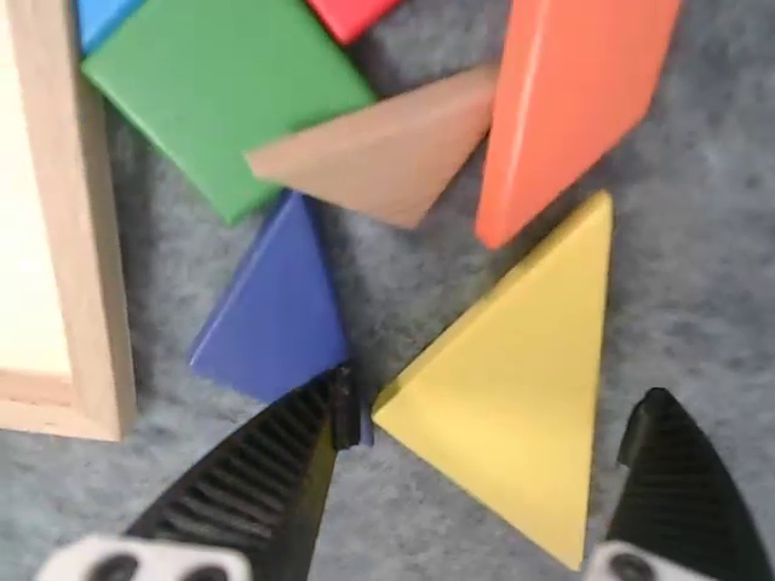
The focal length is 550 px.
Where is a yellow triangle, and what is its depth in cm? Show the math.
Position in the image: (533, 364)
Endpoints: (409, 365), (598, 382)
Apparent span = √((598 - 409)² + (382 - 365)²) = 190 px
Actual span ≈ 4.1 cm
Depth = focal length · actual span / apparent span = 550 · 4.1 / 190 = 11.9 cm
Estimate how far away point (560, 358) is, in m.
0.12
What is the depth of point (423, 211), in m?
0.10
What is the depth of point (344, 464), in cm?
14.4
